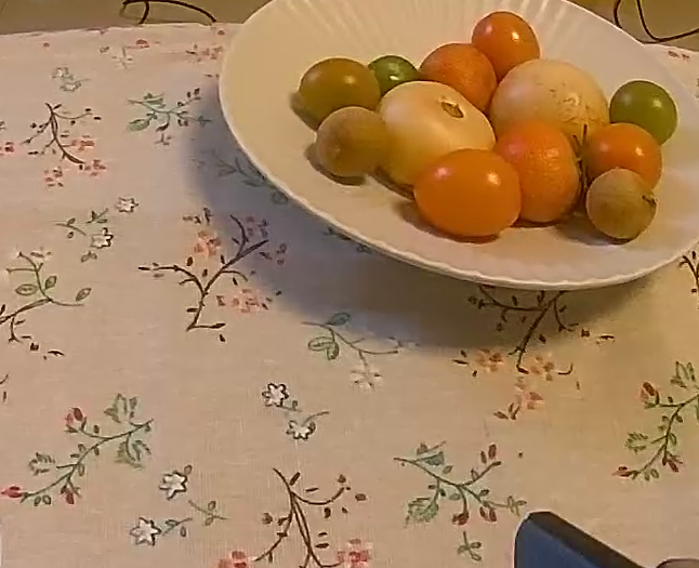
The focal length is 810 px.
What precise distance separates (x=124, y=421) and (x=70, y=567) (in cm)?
5.4

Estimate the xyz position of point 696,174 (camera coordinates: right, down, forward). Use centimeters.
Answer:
(14.4, -4.6, 31.1)

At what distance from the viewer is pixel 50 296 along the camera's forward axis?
28.2cm

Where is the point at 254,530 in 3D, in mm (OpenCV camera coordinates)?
(-28, 74, 233)

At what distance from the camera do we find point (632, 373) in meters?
0.282

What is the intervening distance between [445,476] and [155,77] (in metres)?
0.239

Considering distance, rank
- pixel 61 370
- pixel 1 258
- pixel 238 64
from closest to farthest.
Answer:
pixel 61 370 → pixel 1 258 → pixel 238 64

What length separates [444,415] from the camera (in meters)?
0.268

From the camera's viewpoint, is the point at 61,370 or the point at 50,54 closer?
the point at 61,370

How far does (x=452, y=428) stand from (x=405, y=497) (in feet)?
0.102

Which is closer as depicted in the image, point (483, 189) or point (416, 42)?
point (483, 189)

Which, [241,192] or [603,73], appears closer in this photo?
[241,192]

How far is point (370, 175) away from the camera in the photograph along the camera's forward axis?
0.312m

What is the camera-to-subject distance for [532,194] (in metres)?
0.293

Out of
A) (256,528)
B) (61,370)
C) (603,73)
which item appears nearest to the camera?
(256,528)

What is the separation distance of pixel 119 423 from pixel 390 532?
9.4 cm

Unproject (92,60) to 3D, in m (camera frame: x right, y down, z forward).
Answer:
(-0.127, -0.115, 0.382)

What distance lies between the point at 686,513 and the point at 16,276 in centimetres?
25.5

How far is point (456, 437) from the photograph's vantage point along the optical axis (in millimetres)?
262

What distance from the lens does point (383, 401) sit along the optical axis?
26.9 centimetres

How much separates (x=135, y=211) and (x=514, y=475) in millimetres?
175

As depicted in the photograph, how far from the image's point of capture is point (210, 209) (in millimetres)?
315

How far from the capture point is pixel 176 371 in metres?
0.268
